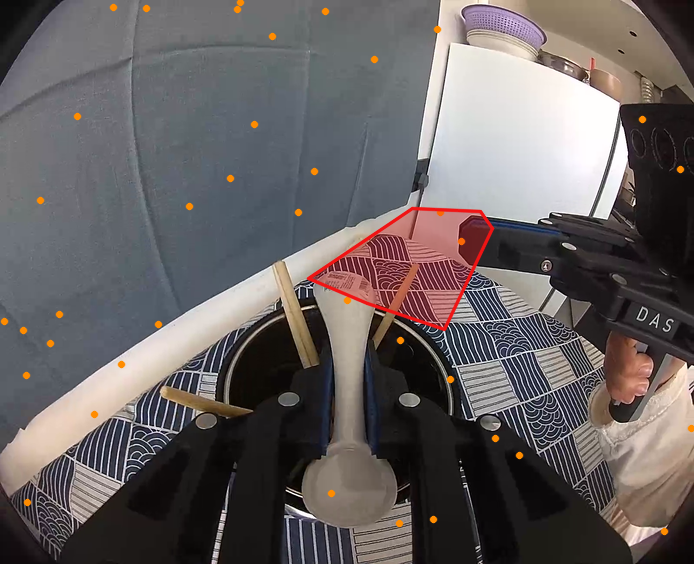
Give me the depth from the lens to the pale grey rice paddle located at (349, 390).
about 94 millimeters
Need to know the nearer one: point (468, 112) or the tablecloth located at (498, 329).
the tablecloth located at (498, 329)
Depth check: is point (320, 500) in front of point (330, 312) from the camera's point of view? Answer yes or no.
yes
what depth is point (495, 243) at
about 100 millimeters
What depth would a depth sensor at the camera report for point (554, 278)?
about 84 millimeters
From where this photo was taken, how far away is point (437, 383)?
about 114 millimeters
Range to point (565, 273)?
about 78 millimeters
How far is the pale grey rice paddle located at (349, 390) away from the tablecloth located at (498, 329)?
about 355 millimeters
